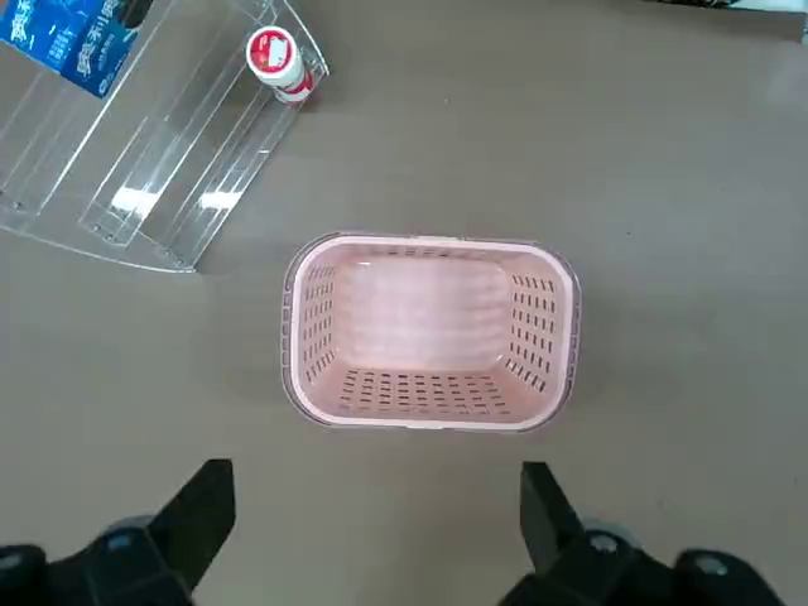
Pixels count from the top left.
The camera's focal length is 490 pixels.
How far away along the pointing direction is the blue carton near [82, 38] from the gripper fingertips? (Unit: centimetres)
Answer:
about 25.2cm
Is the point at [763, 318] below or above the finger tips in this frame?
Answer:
above
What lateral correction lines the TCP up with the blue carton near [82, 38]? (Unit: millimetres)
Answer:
left 250mm
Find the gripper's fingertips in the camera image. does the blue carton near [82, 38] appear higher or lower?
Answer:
higher
